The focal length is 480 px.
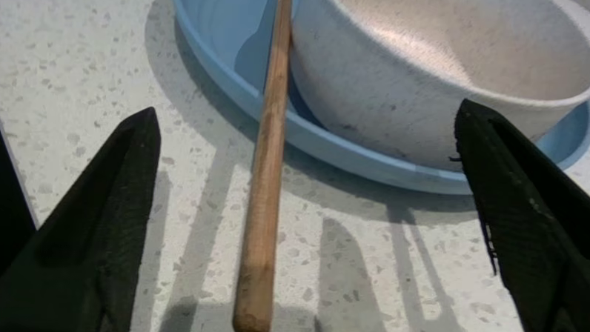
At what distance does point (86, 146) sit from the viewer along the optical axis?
0.509ft

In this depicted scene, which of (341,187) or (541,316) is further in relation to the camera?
(341,187)

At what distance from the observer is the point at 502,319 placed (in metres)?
0.159

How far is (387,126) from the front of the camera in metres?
0.161

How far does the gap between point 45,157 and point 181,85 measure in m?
0.061

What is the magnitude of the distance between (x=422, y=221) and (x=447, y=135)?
0.037 meters

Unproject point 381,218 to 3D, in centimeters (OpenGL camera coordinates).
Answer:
(3.0, -1.8, -17.4)

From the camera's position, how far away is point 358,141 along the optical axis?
0.173 meters

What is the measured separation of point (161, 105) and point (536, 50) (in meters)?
0.160

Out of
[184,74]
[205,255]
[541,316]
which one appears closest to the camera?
[541,316]

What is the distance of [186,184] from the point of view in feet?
0.517

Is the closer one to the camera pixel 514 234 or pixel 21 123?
pixel 514 234

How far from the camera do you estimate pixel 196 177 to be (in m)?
0.161

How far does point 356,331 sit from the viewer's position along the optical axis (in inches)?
5.55

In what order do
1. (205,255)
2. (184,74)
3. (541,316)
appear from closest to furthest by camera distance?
(541,316) < (205,255) < (184,74)

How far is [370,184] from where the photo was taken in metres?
0.184

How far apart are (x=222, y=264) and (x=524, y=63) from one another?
160 mm

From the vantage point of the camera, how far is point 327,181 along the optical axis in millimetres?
179

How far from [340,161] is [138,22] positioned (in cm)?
11.6

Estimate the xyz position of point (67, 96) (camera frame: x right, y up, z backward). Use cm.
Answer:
(-8.2, 2.5, -16.7)

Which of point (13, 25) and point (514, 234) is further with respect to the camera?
point (13, 25)

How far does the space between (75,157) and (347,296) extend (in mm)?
95

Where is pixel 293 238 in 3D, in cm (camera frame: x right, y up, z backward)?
(-0.1, -2.3, -15.6)
